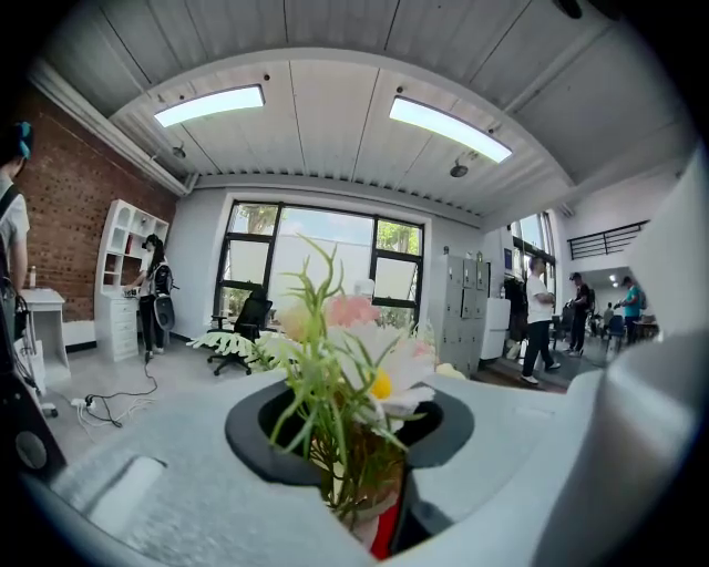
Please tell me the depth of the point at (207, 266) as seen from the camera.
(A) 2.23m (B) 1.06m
(A)

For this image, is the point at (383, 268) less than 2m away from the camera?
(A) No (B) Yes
(A)

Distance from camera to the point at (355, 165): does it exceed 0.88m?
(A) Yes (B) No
(A)

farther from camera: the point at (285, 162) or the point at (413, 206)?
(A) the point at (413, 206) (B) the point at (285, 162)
(A)

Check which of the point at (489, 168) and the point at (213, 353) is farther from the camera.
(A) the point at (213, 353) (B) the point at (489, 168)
(A)

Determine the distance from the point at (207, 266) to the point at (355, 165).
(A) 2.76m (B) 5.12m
(A)

